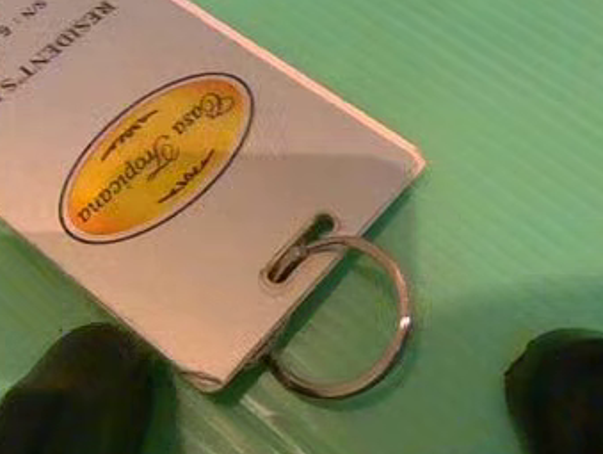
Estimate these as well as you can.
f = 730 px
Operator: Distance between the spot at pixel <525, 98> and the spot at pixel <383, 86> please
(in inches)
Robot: Around 0.9 in.
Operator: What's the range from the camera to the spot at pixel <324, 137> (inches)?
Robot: Around 4.3 in.
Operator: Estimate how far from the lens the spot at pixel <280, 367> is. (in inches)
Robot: Around 4.0 in.
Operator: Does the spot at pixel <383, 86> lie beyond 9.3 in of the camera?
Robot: No.
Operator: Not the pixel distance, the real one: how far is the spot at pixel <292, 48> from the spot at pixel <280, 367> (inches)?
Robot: Around 2.1 in.
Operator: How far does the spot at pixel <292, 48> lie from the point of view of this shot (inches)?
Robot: Around 4.8 in.
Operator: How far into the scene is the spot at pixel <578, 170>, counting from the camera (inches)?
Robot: Around 4.4 in.
